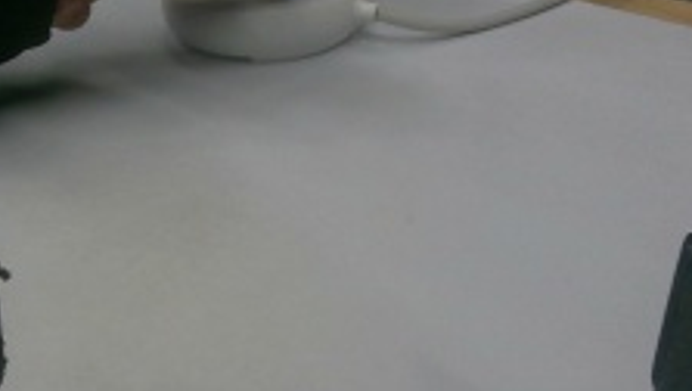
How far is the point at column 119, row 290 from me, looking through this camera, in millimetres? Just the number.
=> 220
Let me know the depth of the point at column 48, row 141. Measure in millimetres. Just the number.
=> 294
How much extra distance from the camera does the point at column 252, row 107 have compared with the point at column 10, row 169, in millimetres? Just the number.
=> 48
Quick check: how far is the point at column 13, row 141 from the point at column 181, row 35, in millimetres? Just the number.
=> 114
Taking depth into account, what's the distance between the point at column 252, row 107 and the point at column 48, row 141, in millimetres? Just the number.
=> 97
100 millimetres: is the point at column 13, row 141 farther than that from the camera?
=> yes
